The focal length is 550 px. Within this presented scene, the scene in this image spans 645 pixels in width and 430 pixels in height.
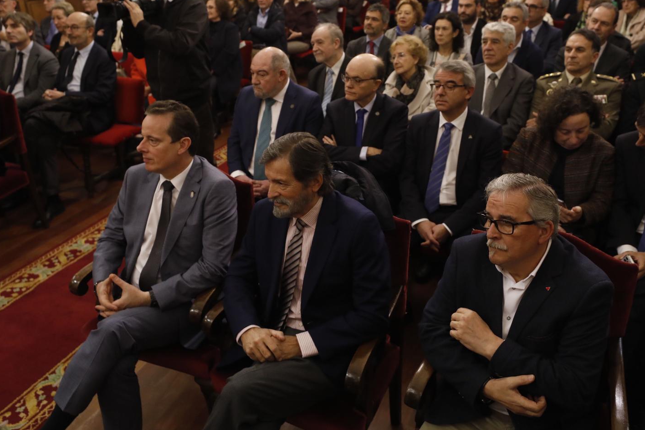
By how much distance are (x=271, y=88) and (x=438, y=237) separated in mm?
1295

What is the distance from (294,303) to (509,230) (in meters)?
0.90

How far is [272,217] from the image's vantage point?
7.03 feet

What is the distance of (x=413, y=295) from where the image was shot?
3.21m

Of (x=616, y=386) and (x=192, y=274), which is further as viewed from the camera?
(x=192, y=274)

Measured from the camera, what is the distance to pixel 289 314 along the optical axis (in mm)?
2188

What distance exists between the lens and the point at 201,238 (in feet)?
7.84

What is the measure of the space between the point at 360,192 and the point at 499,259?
0.68 meters

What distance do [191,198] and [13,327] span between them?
1.59 metres

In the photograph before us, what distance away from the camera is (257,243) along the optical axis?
2.17m

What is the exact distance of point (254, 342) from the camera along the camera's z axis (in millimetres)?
1990

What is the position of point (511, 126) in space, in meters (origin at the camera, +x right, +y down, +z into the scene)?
(1.25, -0.58, 3.54)

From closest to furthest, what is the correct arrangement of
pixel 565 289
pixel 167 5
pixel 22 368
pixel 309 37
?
1. pixel 565 289
2. pixel 22 368
3. pixel 167 5
4. pixel 309 37

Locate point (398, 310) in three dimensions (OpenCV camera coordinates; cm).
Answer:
(30, 37, 213)

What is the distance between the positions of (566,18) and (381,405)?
5446 mm

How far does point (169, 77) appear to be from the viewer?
3669mm

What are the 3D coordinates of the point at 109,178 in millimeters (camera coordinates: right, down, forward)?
(-1882, -326, 4915)

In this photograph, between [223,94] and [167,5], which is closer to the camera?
[167,5]

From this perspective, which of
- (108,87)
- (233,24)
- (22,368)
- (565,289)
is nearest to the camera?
(565,289)

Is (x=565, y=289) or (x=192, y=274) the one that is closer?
(x=565, y=289)

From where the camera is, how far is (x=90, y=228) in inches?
165

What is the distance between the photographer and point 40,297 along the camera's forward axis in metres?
3.42

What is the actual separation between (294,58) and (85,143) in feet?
11.5
